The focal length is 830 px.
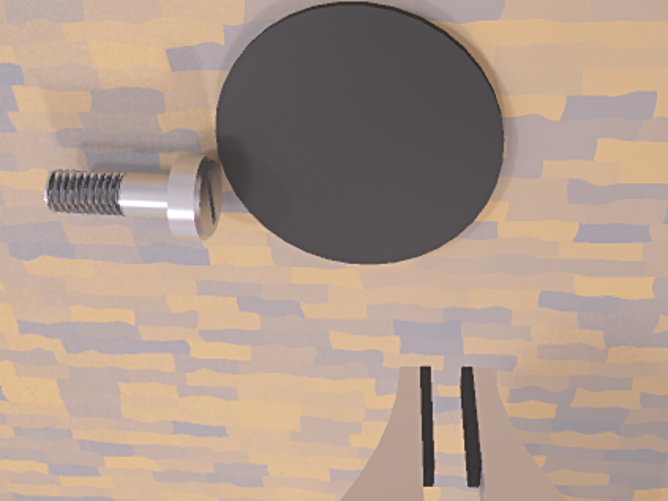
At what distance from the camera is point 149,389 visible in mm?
378

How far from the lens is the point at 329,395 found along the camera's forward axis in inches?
14.34

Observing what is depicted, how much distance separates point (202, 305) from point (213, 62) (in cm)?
10.8

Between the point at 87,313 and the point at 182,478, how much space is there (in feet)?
0.342

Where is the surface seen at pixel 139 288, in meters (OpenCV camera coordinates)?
(-0.079, 0.015, 0.344)

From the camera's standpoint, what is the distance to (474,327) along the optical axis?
331 millimetres

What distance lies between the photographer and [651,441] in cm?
35.2

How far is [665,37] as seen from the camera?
253mm

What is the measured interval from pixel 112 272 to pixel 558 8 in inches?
7.90

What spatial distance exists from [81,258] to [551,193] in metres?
0.187

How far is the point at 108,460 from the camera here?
411mm

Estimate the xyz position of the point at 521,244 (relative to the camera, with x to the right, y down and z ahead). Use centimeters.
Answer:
(6.9, -0.2, 30.5)

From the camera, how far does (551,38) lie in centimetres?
25.9

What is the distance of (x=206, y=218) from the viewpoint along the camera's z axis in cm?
29.0
